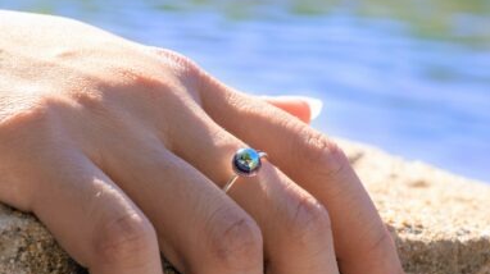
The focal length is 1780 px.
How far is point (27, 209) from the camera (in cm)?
43.4
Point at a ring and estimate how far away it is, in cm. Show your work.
Pixel: (245, 164)
Opposite edges: (223, 190), (258, 151)
Span in the image = √((258 − 223)² + (190 − 151)²) = 52 px
Real span ≈ 1.3 cm
Distance = focal length × real span / span in the image = 1780 × 1.3 / 52 = 44.5 cm
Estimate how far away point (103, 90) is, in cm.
44.7
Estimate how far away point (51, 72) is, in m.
0.452
